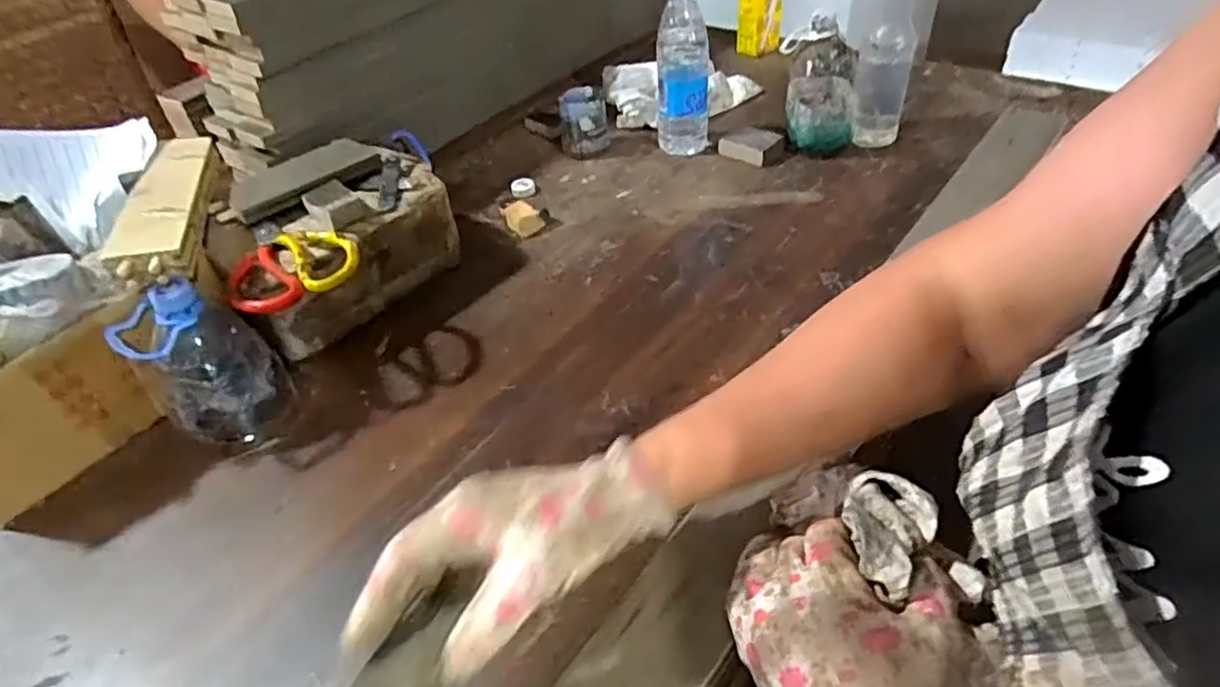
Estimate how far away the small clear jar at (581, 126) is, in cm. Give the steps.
Edge pixels: (584, 86), (584, 159)
True size ≈ 9.8 cm
Size in pixels = 159 - 86 = 73 px
Focal length ≈ 690 px
Depth = focal length * true size / size in pixels = 690 * 9.8 / 73 = 92.6 cm
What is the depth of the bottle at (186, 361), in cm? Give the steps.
Edge pixels: (143, 292), (277, 433)
True size ≈ 16.3 cm
Size in pixels = sqrt((277 - 143)^2 + (433 - 292)^2) = 195 px
Depth = focal length * true size / size in pixels = 690 * 16.3 / 195 = 57.7 cm
